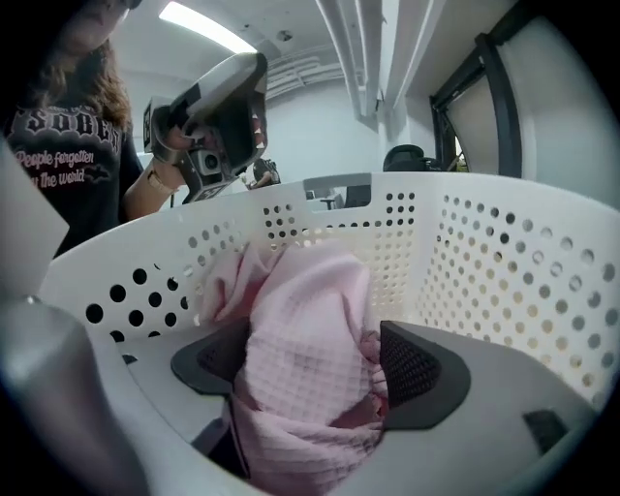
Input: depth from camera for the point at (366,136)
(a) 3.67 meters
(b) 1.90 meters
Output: b
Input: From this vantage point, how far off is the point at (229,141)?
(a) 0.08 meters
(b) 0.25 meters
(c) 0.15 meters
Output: c
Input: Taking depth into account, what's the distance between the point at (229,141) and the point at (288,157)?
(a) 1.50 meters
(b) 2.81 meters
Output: b
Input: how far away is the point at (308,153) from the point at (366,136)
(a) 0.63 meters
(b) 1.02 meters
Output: b
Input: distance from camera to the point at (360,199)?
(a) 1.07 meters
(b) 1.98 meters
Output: b
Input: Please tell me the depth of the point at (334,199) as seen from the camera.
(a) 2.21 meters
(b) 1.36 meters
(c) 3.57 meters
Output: a
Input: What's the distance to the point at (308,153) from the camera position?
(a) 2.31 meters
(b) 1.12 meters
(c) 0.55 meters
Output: a
